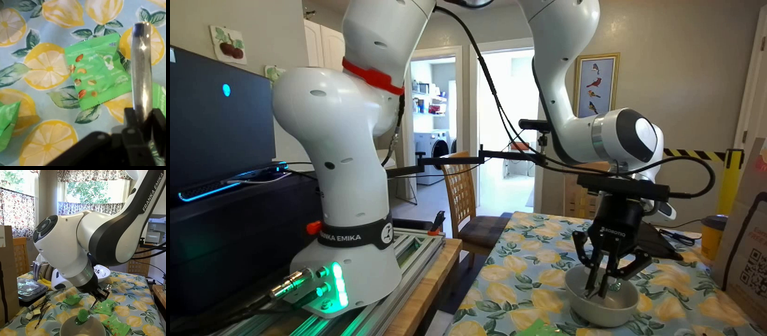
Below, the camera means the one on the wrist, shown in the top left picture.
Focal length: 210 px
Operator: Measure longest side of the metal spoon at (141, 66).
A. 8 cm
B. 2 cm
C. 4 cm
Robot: A
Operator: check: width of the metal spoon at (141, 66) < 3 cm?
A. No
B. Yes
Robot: B
